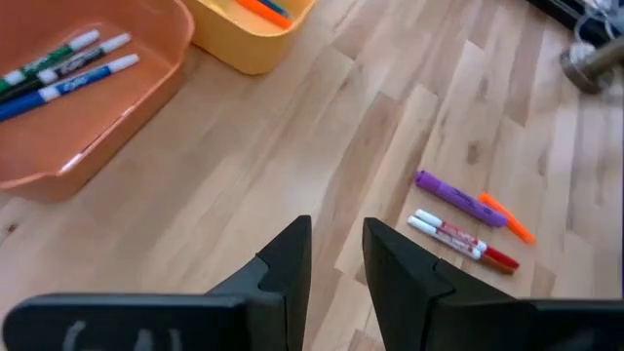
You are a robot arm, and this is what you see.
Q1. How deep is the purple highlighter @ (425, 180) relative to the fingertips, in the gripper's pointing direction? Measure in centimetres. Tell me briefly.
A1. 24.4 cm.

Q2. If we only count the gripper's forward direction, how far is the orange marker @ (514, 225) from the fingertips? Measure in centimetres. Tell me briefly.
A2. Estimated 24.6 cm.

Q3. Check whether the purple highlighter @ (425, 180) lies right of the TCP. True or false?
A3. True

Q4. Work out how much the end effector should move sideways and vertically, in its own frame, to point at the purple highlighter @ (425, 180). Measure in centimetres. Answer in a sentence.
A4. It's 11.7 cm to the right and 7.1 cm down in the gripper's frame.

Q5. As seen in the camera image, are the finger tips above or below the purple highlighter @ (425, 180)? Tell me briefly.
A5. The finger tips appear below the purple highlighter @ (425, 180) in the camera image.

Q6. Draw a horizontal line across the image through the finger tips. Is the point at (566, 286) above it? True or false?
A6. False.

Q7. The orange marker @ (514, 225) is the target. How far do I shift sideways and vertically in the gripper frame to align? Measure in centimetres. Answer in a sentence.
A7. To center the orange marker @ (514, 225) on the tool axis, the gripper moves 23.5 cm to the right and 13.0 cm down.

